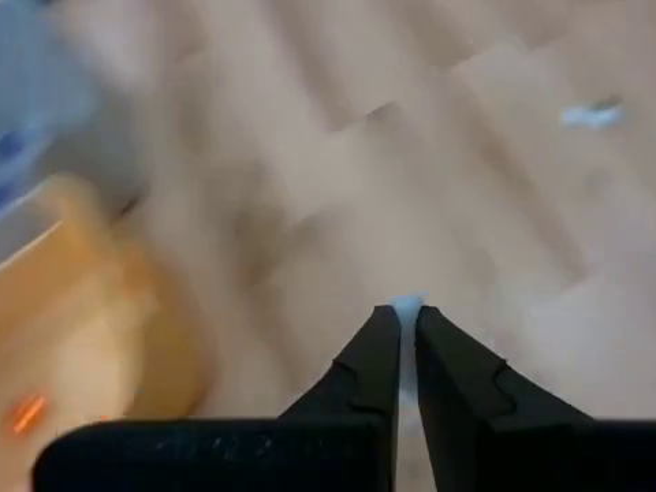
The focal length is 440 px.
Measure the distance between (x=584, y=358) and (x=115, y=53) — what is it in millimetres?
411

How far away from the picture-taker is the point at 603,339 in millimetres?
207

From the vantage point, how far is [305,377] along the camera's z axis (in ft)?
0.825

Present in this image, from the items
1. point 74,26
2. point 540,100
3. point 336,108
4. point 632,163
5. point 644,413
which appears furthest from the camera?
point 74,26

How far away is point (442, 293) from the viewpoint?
0.240m

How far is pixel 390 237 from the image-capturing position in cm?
25.9

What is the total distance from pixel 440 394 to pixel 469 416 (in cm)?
1.4

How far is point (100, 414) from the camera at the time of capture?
283 mm

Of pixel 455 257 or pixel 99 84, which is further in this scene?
pixel 99 84

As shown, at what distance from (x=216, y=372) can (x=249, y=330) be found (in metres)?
0.032

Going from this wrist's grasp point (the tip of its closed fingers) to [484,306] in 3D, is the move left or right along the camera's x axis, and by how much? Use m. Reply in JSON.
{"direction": "right", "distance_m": 0.064}

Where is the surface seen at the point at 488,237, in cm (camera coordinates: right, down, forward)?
(9.0, -0.5, 24.0)

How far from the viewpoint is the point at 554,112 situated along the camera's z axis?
0.247 m

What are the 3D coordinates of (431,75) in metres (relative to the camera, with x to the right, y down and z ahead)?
(0.067, -0.110, 0.281)

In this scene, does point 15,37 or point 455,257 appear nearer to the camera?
point 455,257

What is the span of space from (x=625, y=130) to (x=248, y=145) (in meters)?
0.234

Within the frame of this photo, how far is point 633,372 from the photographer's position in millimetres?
199

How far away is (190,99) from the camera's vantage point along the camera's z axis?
0.341 meters

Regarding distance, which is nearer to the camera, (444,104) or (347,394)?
(347,394)

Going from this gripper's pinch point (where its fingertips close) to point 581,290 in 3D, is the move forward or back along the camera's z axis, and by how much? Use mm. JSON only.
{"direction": "forward", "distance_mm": 108}

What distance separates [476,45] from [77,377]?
1.095ft

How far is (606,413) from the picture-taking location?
0.649 feet

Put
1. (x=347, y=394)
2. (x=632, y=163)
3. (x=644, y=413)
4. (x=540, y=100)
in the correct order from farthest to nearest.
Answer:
(x=540, y=100)
(x=632, y=163)
(x=644, y=413)
(x=347, y=394)

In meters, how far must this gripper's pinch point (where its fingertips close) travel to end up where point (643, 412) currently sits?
0.164

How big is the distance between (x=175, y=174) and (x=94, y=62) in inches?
3.91

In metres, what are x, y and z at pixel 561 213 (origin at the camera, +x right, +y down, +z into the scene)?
(0.127, -0.017, 0.230)

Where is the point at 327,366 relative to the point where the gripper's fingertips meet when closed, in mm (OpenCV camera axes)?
(-20, 48, 141)
